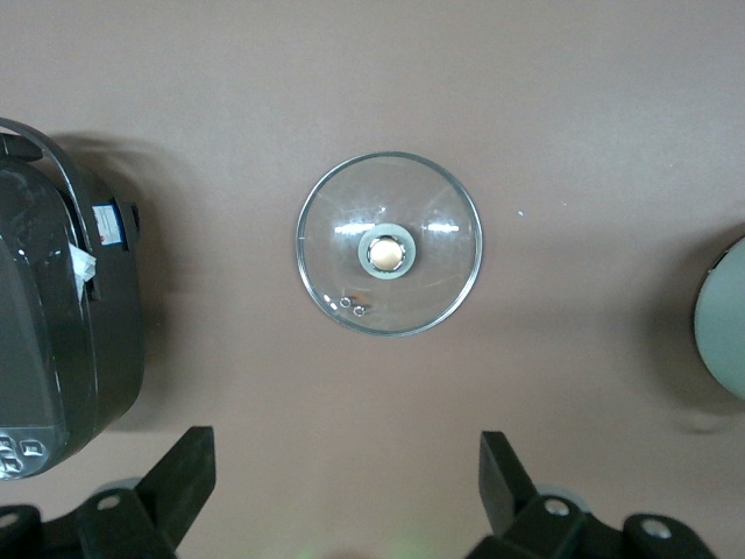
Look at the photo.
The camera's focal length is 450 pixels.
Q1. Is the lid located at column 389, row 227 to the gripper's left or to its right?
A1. right

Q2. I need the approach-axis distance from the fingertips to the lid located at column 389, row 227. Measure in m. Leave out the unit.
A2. 0.397

